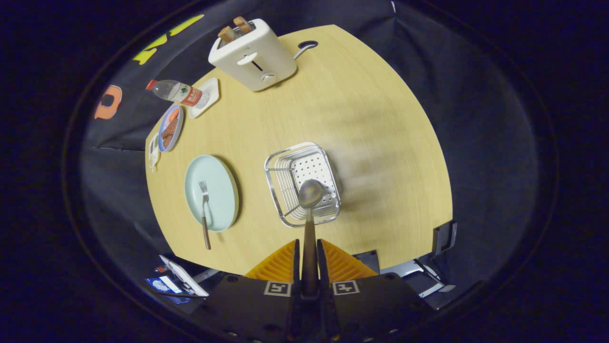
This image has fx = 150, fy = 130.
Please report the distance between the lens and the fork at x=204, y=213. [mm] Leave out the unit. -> 334
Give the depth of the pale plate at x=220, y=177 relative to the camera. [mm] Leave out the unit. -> 318
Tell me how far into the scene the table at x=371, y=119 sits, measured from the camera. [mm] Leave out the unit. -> 250
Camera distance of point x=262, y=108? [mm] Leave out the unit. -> 301
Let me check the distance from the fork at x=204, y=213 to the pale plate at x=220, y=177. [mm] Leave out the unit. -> 135
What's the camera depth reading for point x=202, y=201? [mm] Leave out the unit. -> 332
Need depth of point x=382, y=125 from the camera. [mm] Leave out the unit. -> 245
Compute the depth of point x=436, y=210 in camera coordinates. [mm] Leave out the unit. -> 211
